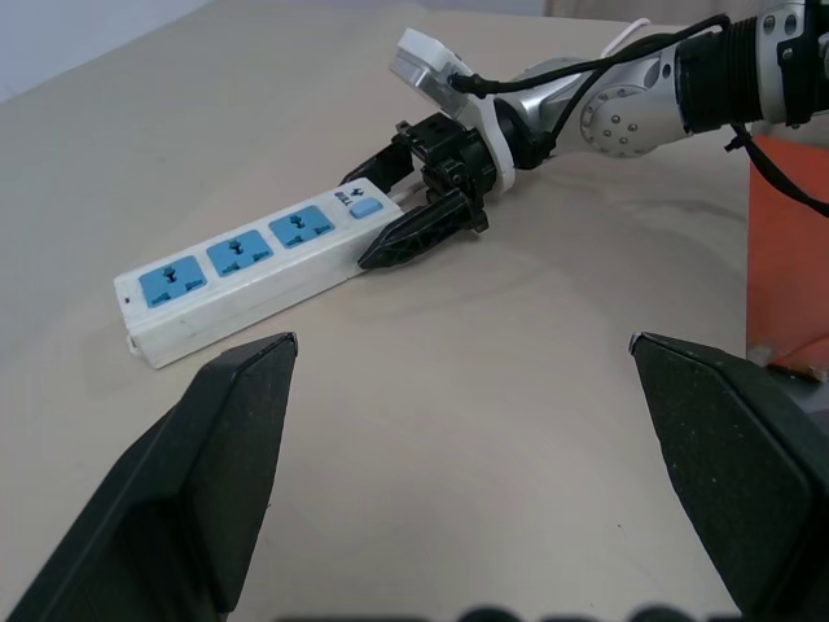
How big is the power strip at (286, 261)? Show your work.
Actual size ≈ 16.5 cm
Edges: (126, 326), (398, 217)
Apparent size = √((398 − 126)² + (326 − 217)²) = 293 px
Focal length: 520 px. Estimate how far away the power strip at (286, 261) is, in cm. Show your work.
Distance from the camera = focal length × actual size / apparent size = 520 × 16.5 / 293 = 29.3 cm
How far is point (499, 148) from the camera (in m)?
0.32
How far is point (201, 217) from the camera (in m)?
0.38
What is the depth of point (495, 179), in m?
0.33
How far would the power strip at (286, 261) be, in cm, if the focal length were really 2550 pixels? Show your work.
Distance from the camera = focal length × actual size / apparent size = 2550 × 16.5 / 293 = 143.6 cm
